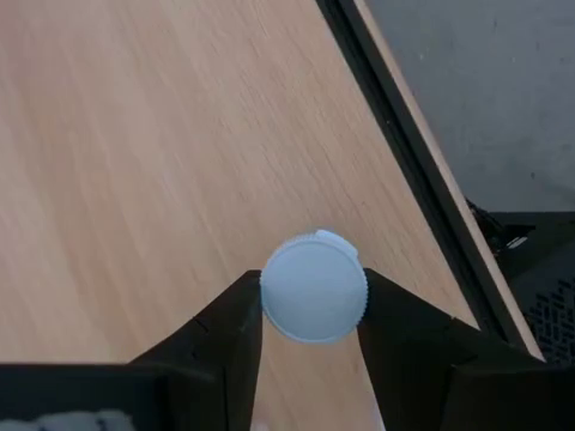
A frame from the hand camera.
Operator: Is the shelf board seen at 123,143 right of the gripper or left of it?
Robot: Left, no doubt.
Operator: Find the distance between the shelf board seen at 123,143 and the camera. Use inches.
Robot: Roughly 6.4 inches from the viewpoint.
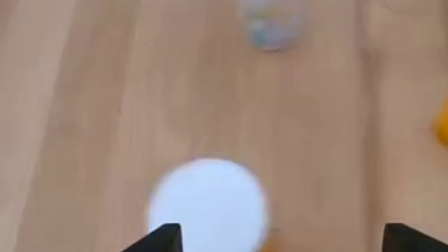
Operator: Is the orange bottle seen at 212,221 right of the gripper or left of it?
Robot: Left, no doubt.
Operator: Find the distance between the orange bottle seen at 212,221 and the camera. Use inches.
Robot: Roughly 6.4 inches from the viewpoint.
